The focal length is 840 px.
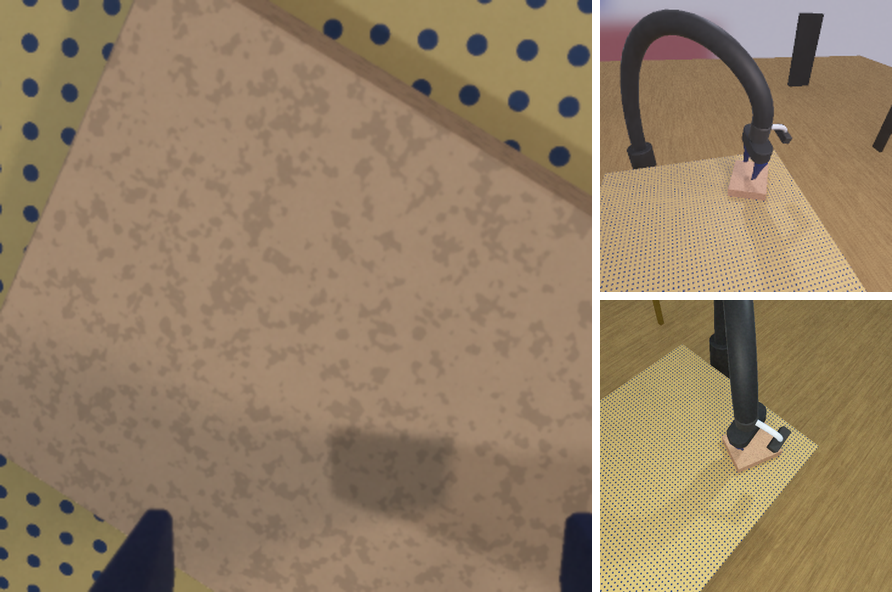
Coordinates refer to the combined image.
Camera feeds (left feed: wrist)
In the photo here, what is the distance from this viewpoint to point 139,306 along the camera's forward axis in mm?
179

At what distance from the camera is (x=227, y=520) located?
7.46 inches

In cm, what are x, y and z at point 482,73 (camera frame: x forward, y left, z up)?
(17.9, -4.0, 4.8)

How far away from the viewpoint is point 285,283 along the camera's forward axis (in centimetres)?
17.0

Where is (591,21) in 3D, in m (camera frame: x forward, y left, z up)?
(0.171, -0.060, 0.056)

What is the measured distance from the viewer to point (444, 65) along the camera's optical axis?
7.09 inches

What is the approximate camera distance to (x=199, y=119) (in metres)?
0.16

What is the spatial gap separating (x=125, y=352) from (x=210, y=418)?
23mm

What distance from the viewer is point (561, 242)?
15.4 centimetres

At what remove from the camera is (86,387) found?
18.9 centimetres

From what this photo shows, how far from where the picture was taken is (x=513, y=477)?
169 millimetres

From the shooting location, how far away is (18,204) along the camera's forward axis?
0.708 feet

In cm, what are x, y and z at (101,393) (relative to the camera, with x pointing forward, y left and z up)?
(18.8, 4.3, -2.2)
